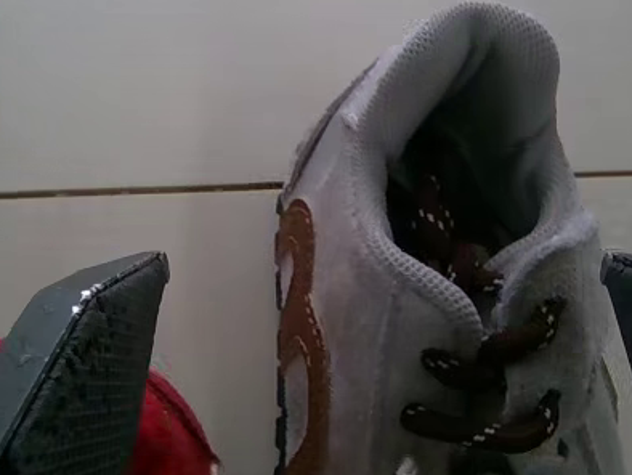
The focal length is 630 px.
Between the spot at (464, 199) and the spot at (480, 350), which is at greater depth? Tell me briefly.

Farther: the spot at (464, 199)

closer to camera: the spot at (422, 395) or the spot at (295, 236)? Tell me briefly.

the spot at (422, 395)

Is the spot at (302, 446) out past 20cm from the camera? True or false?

false

